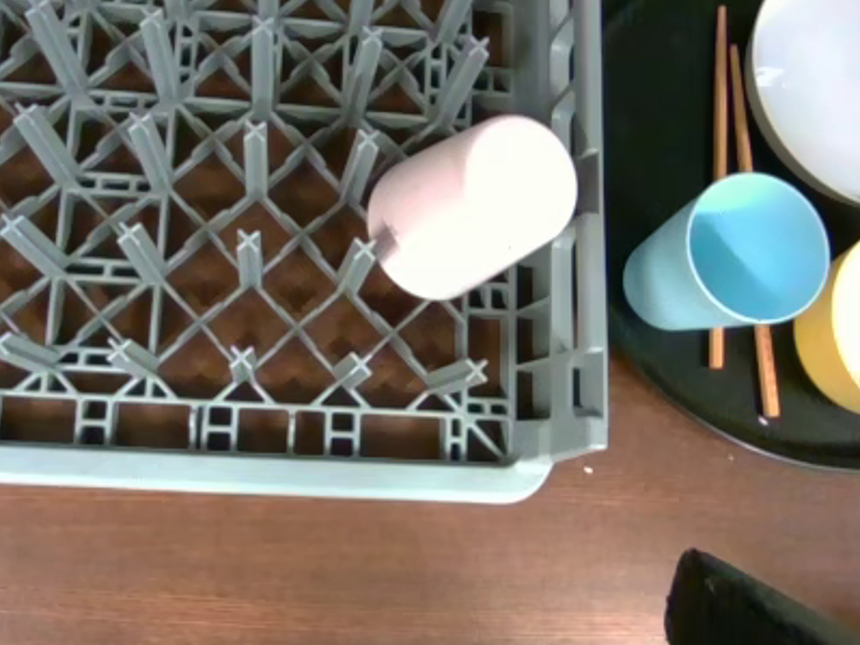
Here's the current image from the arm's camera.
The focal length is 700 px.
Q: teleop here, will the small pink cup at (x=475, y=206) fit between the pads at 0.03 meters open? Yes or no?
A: no
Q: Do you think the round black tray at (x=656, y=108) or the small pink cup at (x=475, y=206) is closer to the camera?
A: small pink cup
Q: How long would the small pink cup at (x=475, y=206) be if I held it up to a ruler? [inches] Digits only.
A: 3.9
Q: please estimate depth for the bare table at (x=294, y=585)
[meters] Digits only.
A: 0.385
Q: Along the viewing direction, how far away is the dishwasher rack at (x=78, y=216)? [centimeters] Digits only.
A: 39.0
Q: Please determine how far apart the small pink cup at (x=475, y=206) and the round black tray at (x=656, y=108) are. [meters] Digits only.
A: 0.228
